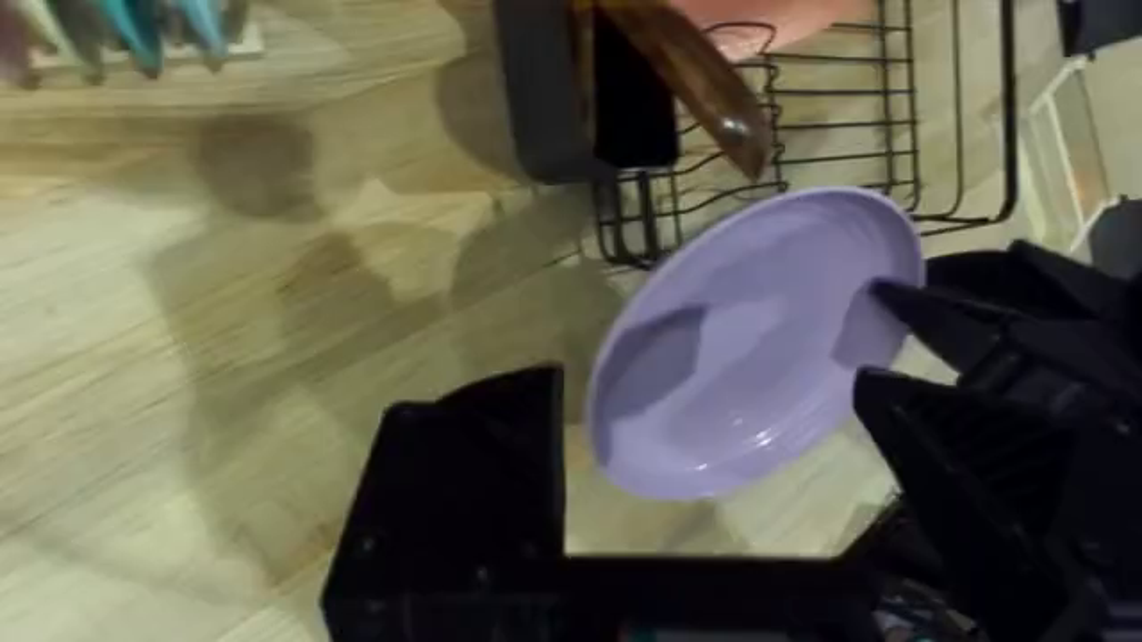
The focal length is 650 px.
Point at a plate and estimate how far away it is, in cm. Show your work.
Location: (748, 337)
Endpoints: (596, 459), (910, 224)
Size in the image = √((910 - 596)² + (459 - 224)²) = 392 px
True size ≈ 17.3 cm
Distance = focal length × true size / size in the image = 650 × 17.3 / 392 = 28.7 cm
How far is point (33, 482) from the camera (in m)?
0.305
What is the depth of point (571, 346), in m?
0.451
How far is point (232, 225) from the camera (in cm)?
34.0
